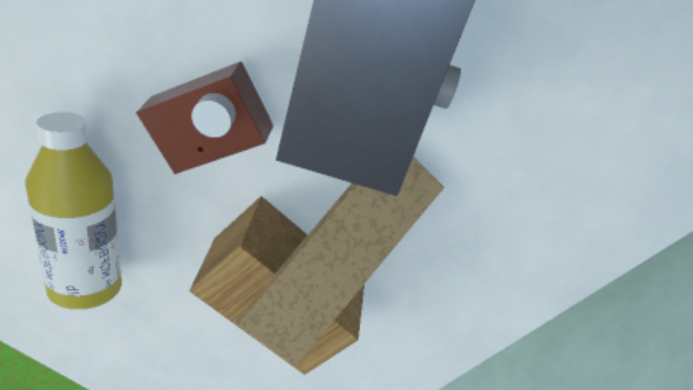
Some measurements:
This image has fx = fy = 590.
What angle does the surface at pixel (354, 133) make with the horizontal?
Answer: 0 degrees
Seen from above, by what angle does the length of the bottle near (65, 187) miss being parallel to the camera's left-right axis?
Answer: 81 degrees
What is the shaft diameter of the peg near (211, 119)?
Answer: 1.0 inches
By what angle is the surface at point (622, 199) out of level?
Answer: 0 degrees
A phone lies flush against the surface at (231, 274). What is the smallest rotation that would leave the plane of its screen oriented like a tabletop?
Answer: 0 degrees
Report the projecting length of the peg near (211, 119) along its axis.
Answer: 0.5 inches
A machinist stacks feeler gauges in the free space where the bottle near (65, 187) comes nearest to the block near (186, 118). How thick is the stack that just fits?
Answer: 1.6 inches
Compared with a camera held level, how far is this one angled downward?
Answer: 58 degrees
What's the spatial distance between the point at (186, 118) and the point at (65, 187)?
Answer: 3.8 inches
